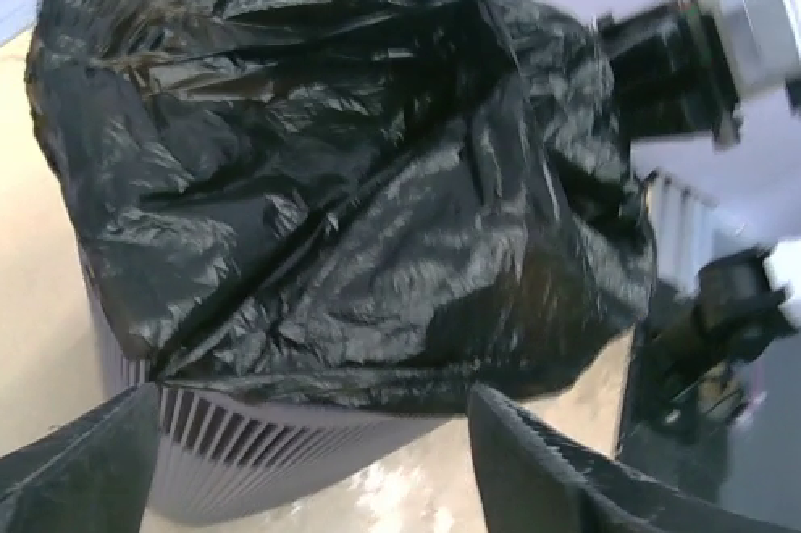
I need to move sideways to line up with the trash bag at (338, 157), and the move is 0.6 cm to the right.
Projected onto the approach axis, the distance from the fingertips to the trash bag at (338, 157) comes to 12.7 cm.
